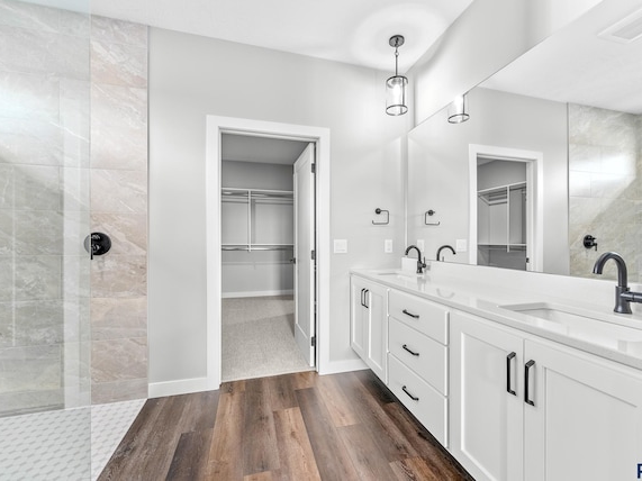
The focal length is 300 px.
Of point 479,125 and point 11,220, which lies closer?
point 11,220

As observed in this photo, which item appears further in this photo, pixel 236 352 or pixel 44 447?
pixel 236 352

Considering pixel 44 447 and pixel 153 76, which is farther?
pixel 153 76

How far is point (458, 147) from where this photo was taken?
6.88 feet

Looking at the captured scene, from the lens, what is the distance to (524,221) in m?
1.62

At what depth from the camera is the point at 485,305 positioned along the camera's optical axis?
1245 millimetres

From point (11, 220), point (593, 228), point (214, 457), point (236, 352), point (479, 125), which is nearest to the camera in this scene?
point (11, 220)

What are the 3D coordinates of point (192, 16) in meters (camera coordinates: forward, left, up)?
(2.08, 0.88, 1.54)

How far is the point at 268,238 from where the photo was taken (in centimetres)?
584

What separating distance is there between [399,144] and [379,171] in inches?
13.0

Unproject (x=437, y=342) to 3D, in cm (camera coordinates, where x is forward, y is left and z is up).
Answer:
(143, -56, -49)

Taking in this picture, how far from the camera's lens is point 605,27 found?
124 cm

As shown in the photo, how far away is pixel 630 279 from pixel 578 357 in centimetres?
62

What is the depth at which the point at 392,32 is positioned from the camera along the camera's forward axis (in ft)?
7.25

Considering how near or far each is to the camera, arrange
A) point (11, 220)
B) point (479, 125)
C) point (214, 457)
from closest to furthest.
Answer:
1. point (11, 220)
2. point (214, 457)
3. point (479, 125)

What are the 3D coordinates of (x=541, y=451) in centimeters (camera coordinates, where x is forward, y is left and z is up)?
(94, -70, -67)

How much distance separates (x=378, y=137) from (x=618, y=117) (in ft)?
5.47

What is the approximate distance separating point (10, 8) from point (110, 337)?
1841 mm

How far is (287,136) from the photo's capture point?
97.9 inches

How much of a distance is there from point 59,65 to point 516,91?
220 centimetres

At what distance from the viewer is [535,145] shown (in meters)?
1.54

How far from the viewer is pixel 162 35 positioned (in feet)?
7.23

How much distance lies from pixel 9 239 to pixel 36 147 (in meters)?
0.34
